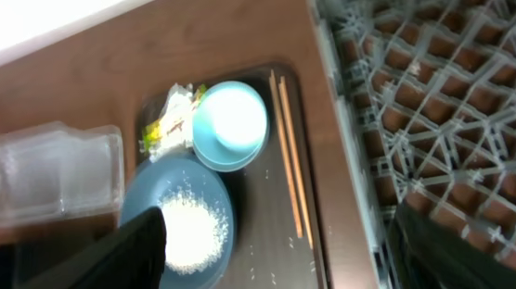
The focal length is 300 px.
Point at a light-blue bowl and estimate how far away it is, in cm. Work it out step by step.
Position in the image: (223, 158)
Endpoints: (231, 81), (231, 170)
Size in pixels = 170 - 81 = 89 px
True size ≈ 13.0 cm
Distance = focal length × true size / size in pixels = 300 × 13.0 / 89 = 43.8 cm
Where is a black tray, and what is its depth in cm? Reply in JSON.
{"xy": [270, 265], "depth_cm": 42.4}
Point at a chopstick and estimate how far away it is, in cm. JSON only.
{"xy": [272, 77], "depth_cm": 46.8}
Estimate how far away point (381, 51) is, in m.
0.412
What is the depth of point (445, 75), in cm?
38.1
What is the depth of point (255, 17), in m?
0.506
